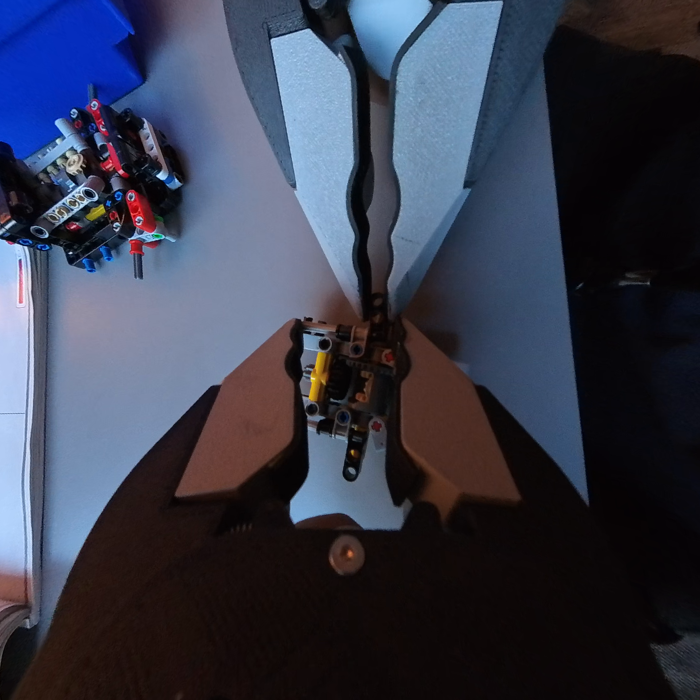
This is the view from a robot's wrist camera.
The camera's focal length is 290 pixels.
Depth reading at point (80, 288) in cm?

20.4 centimetres

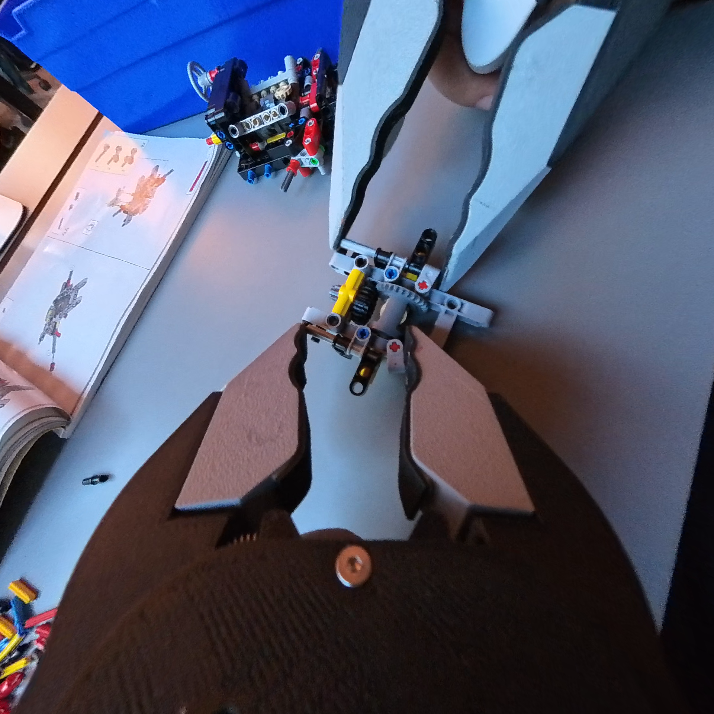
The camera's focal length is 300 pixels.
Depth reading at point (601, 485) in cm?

11.9 centimetres

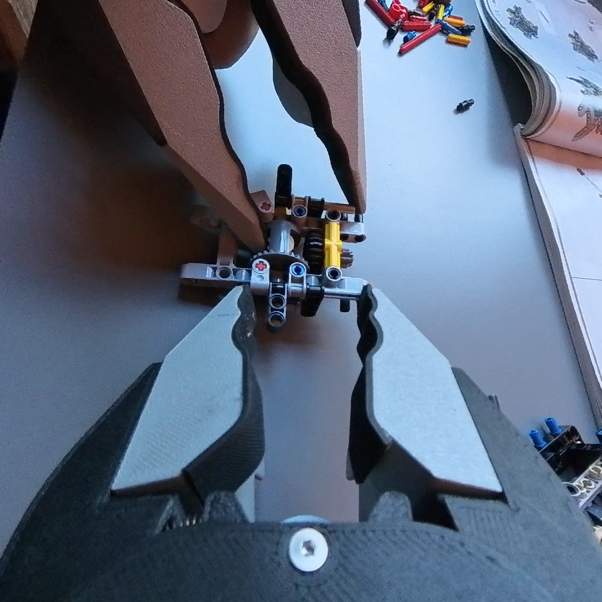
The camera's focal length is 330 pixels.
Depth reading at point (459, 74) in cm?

28.7 centimetres

